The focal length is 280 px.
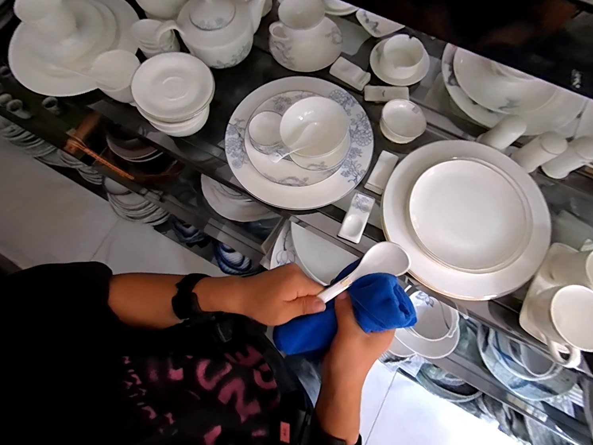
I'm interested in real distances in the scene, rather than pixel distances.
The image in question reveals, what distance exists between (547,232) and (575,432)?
2.159 ft

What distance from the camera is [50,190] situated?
1.477 metres

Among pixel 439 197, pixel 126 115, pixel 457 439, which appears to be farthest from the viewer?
pixel 457 439

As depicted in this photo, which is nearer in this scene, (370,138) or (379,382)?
(370,138)

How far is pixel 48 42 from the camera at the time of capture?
52.8 cm

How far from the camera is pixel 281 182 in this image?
1.559ft

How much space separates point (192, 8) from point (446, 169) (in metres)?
0.525

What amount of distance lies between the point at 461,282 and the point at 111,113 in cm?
75.4

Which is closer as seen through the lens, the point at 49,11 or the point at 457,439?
the point at 49,11

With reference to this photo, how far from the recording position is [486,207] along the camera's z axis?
0.439m

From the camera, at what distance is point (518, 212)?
429 millimetres

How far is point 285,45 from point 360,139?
26.1cm

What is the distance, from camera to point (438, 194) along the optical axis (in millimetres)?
448

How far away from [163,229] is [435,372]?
1.338 m

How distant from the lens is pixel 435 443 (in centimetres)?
116.3

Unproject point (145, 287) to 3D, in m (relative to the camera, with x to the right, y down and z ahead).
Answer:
(-0.197, 0.084, 0.359)

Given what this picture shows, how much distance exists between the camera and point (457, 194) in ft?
1.467

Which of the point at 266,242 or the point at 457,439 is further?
the point at 457,439

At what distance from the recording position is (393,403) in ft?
3.982

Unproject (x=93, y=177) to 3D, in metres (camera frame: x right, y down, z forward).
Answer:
(-0.940, -0.207, 1.276)

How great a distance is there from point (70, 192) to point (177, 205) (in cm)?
85.6

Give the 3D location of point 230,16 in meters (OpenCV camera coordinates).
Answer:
(-0.116, -0.359, 0.481)

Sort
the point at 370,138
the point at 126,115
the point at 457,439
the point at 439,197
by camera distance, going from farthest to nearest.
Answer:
the point at 457,439 > the point at 126,115 > the point at 370,138 > the point at 439,197
